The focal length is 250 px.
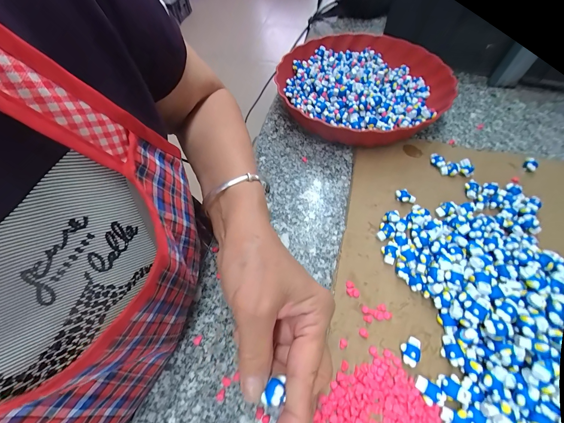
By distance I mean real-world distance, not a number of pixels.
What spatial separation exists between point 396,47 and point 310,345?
19.34 inches

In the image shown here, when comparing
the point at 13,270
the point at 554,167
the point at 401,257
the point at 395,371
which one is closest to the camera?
the point at 13,270

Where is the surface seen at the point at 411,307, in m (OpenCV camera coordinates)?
(0.122, 0.090, 0.234)

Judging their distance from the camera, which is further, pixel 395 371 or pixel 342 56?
pixel 342 56

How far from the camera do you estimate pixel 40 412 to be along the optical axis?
0.132 metres

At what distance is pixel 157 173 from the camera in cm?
17.5

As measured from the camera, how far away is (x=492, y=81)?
17.03 inches

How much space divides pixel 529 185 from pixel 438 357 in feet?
0.823

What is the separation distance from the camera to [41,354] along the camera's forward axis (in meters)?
0.136

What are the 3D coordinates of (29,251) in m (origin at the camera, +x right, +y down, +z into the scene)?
(-0.130, 0.021, 0.128)

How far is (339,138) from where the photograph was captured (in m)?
0.326

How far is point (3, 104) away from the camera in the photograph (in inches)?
4.15

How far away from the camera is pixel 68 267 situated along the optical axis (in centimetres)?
14.2

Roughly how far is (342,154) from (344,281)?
177 mm

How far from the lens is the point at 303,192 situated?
0.312 meters

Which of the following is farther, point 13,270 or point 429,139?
point 429,139

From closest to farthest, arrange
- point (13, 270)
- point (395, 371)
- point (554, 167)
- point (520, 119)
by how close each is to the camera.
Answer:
1. point (13, 270)
2. point (395, 371)
3. point (554, 167)
4. point (520, 119)

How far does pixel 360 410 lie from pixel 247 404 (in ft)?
0.289

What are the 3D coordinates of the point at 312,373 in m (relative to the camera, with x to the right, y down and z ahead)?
(0.018, 0.095, 0.146)

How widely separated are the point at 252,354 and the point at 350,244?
16.3 cm

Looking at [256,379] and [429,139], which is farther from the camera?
[429,139]

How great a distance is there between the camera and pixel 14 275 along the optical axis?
125 mm

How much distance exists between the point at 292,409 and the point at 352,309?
0.114 metres
